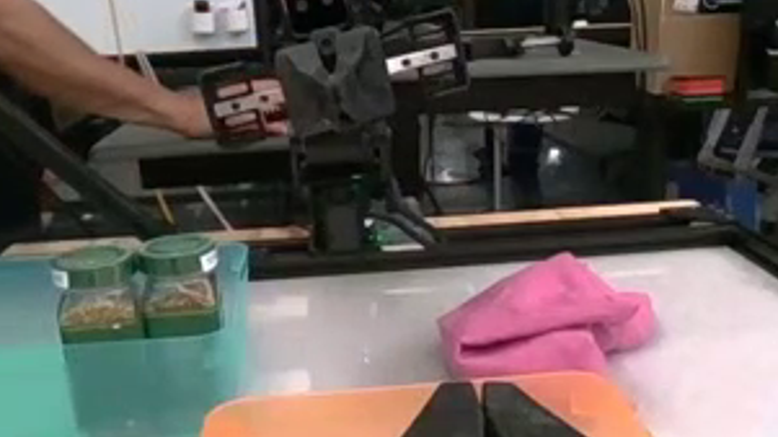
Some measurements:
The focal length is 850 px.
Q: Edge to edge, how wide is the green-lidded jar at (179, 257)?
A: 3.7 cm.
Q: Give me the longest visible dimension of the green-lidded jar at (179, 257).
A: 5.8 cm.
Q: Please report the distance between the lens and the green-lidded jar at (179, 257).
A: 47.5 cm.
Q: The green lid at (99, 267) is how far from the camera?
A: 46.0 cm.
